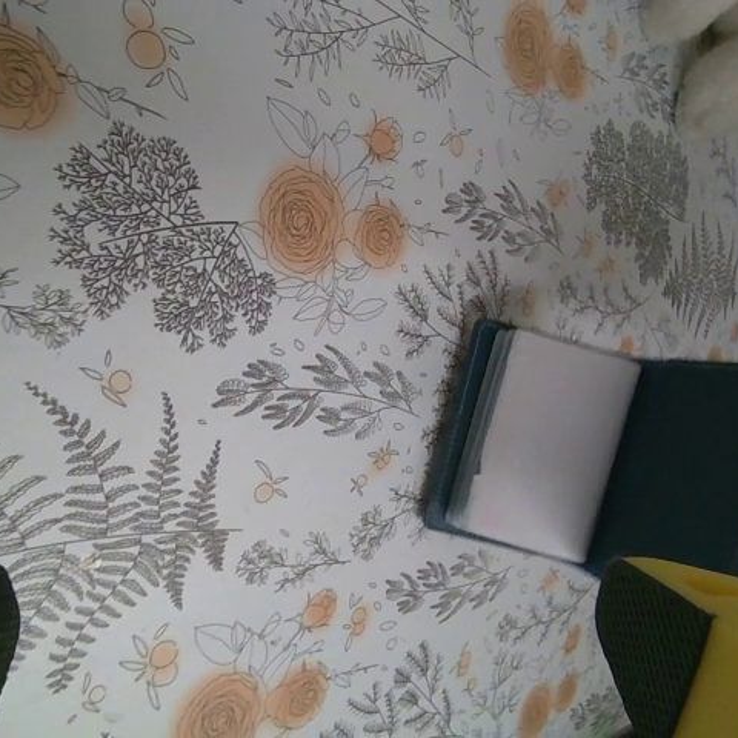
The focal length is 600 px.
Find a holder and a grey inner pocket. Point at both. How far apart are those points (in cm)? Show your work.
Holder: pixel (695, 477), depth ~ 23.9 cm
Grey inner pocket: pixel (551, 446), depth ~ 27.0 cm
Offset across the image ~ 4.6 cm
Depth offset = 27.0 - 23.9 = 3.1 cm
Straight-line distance = sqrt(offset across the image**2 + depth offset**2) = sqrt(4.6**2 + 3.1**2) = 5.5 cm
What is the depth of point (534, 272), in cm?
32.7
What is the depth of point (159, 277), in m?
0.19
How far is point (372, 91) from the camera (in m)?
0.24
